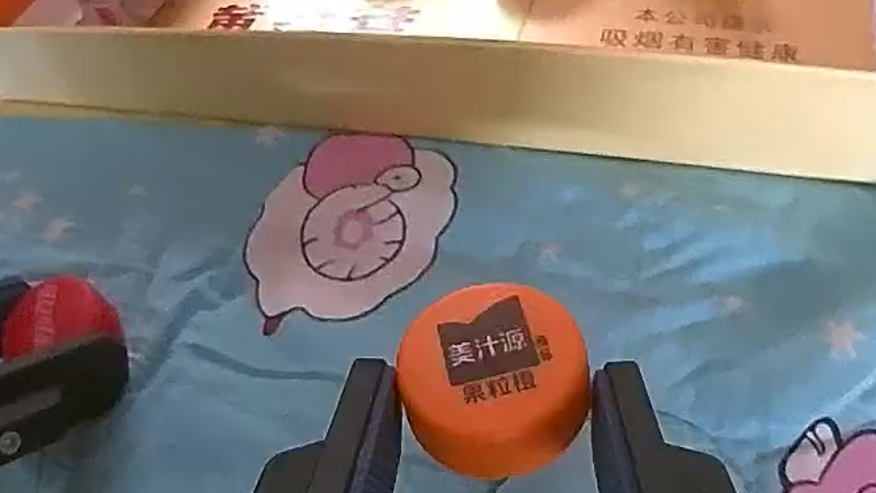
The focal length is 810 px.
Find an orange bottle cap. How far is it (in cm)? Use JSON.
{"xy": [495, 395], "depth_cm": 11.5}
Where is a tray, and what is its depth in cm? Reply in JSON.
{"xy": [466, 97], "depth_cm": 19.5}
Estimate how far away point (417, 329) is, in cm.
12.4
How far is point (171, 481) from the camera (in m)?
0.15
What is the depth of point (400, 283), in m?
0.18
